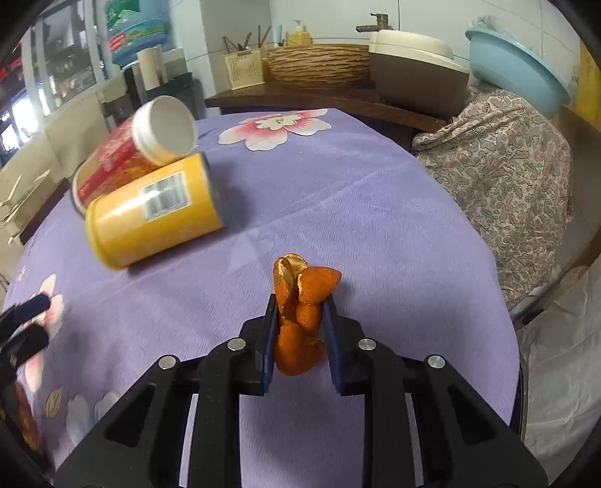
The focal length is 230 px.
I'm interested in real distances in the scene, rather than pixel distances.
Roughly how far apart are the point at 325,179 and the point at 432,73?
1.231 feet

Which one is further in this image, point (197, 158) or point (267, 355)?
point (197, 158)

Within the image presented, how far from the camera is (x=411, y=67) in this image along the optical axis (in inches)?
12.60

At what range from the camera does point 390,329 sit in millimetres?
119

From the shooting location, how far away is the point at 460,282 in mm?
127

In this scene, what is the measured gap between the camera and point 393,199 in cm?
18.4

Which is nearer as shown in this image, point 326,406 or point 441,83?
point 326,406

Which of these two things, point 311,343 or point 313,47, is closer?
point 311,343

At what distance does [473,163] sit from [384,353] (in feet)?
1.692

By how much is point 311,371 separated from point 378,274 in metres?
0.074

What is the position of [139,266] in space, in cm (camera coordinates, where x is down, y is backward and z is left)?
(2.2, -17.1, 14.6)

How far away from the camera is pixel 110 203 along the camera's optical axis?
5.25 inches

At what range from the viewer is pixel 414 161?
22.5 cm

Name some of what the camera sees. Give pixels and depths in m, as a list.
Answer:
- orange peel (301, 300): 0.114 m

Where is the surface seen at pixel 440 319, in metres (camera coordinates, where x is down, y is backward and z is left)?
(0.046, -0.116, -0.084)

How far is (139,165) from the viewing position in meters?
0.148

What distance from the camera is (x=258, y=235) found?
0.179 meters

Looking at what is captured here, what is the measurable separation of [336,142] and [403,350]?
0.736ft
